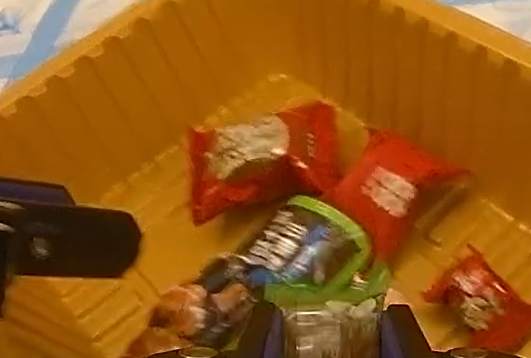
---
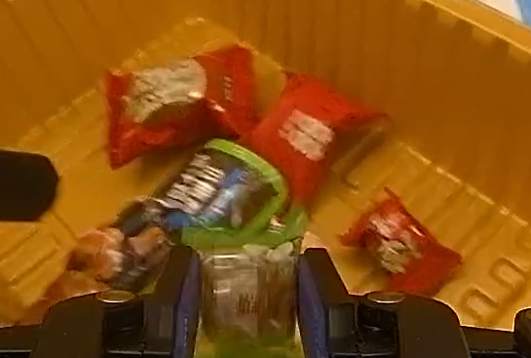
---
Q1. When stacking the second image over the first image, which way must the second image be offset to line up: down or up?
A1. down

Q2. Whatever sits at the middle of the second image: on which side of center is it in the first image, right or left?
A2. right

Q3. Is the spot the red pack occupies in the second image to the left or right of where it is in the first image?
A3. left

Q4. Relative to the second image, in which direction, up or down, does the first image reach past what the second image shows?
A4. up

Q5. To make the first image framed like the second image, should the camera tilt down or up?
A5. down

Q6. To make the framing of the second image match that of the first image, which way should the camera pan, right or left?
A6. left

